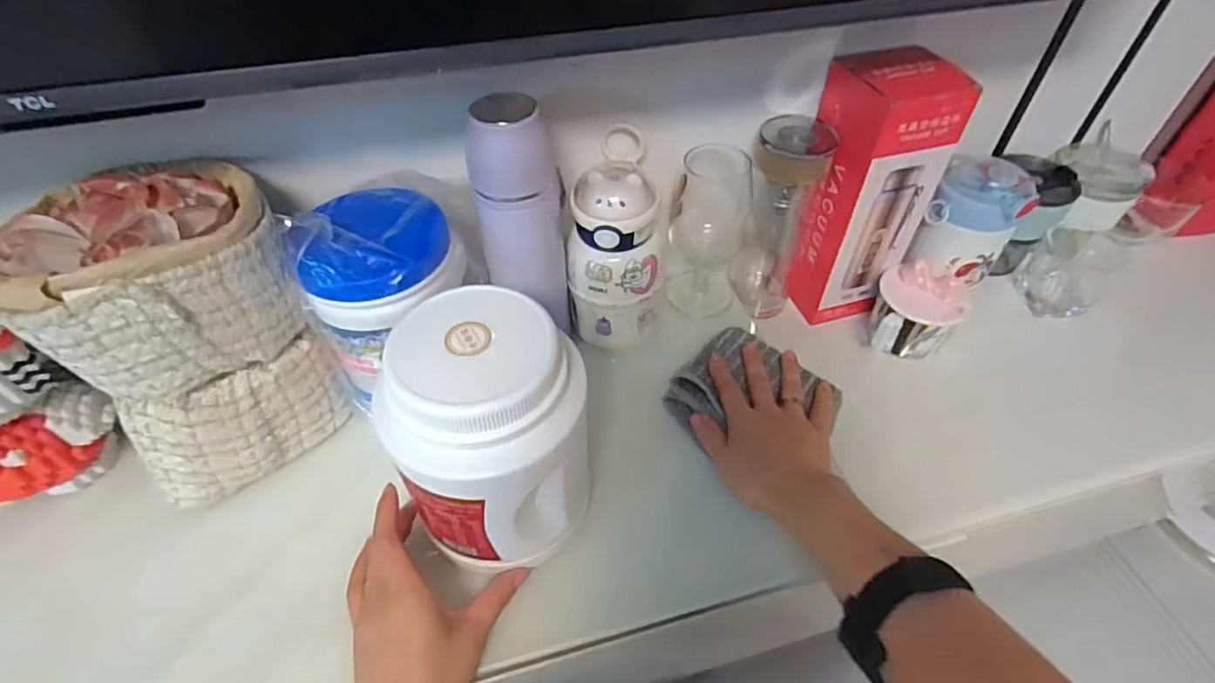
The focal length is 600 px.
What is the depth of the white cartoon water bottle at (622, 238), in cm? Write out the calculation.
Edge pixels: (616, 124), (615, 351)
Physical size: about 20.3 cm
Size in the image = sqrt((616 - 615)^2 + (351 - 124)^2) = 227 px
Depth = focal length * physical size / size in the image = 600 * 20.3 / 227 = 53.7 cm
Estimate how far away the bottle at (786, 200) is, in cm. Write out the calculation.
Edge pixels: (814, 116), (748, 315)
Physical size: about 20.4 cm
Size in the image = sqrt((814 - 748)^2 + (315 - 116)^2) = 210 px
Depth = focal length * physical size / size in the image = 600 * 20.4 / 210 = 58.3 cm
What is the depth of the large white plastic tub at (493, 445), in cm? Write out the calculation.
Edge pixels: (479, 284), (479, 570)
Physical size: about 18.4 cm
Size in the image = 570 - 284 = 286 px
Depth = focal length * physical size / size in the image = 600 * 18.4 / 286 = 38.6 cm
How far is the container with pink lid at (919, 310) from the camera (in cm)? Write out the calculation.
Edge pixels: (872, 308), (970, 308)
Physical size: about 9.3 cm
Size in the image = 970 - 872 = 98 px
Depth = focal length * physical size / size in the image = 600 * 9.3 / 98 = 56.9 cm
